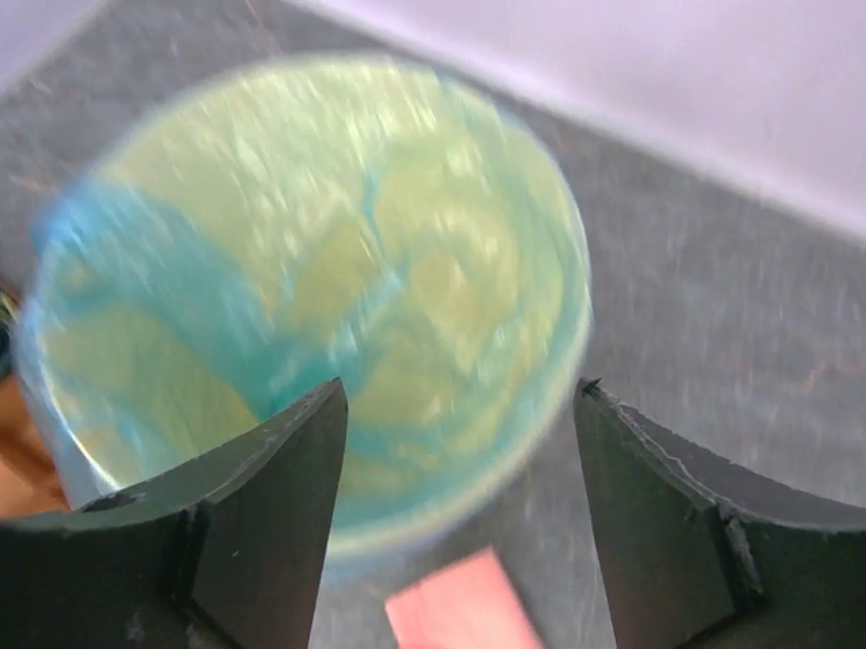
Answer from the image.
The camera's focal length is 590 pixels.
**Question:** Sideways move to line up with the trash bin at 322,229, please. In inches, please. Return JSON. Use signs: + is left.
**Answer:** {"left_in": 2.8}

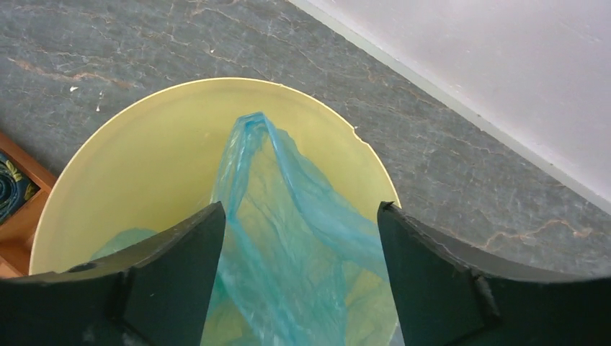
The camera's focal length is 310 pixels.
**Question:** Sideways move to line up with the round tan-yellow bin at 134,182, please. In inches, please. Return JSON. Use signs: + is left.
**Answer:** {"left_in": 4.9}

